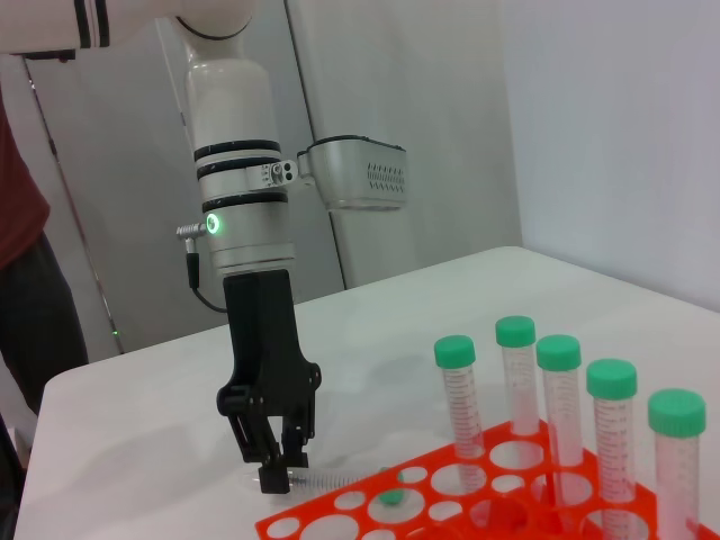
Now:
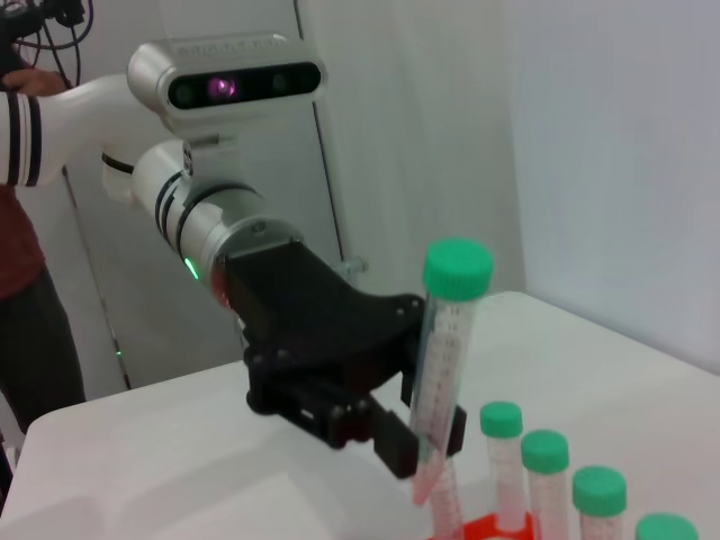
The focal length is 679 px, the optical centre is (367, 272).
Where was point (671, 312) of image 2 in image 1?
[665, 252]
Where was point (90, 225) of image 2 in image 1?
[82, 205]
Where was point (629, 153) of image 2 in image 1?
[622, 100]
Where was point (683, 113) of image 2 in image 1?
[674, 56]
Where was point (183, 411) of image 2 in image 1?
[198, 363]
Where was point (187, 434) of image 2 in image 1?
[203, 383]
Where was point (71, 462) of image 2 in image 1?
[93, 413]
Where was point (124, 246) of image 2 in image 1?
[117, 225]
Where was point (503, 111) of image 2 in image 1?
[494, 74]
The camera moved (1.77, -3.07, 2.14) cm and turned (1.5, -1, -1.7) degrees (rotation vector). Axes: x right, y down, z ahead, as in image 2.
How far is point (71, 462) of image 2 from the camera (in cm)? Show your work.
Same point in image 1: (93, 413)
Lens distortion: small
Corrected for the turn = (93, 413) rotated by (-1.5, 1, 1.7) degrees = (101, 423)
Shift in y = 423 - 462 = -39 px
Pixels from centre = 423 - 272 = 151 px
Depth = (focal length * move down - pixels from centre * move ahead) / shift = (679 * (-3.07) - 151 * 2.14) / (-39) = (-2084.53 - 323.14) / (-39) = -2407.67 / (-39) = 61.7 cm
